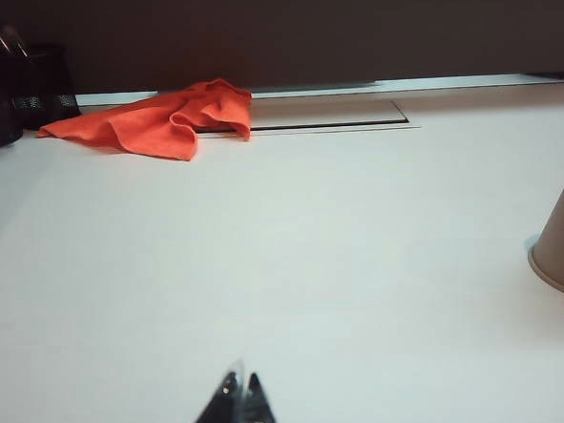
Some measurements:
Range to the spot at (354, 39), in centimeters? Somewhere near 63.7 centimeters.
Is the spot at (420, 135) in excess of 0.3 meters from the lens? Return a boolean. true
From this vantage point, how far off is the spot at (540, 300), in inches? The camera is 11.8 inches from the spot at (540, 300).
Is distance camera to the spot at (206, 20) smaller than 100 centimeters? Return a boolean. true
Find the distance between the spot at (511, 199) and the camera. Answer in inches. 16.2 inches.
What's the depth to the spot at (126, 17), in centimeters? I'd say 60.4 centimeters.
